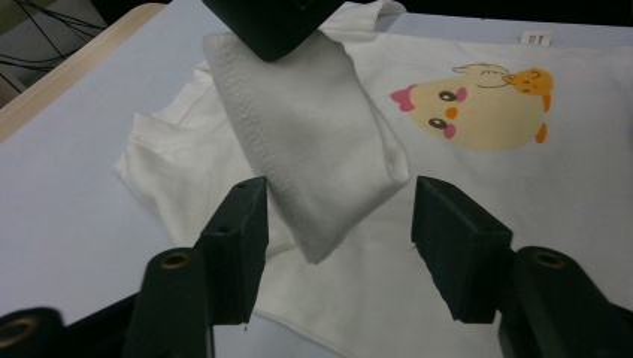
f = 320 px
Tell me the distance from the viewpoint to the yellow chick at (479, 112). 9.3 in
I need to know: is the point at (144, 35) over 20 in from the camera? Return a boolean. False
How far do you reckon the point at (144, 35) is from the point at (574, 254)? 17.9 in
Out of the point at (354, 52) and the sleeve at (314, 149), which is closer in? The sleeve at (314, 149)
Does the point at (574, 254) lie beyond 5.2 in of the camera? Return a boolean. True
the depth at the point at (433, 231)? 3.5 in
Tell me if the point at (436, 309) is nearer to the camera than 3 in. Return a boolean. False
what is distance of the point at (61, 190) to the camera 10.1 in
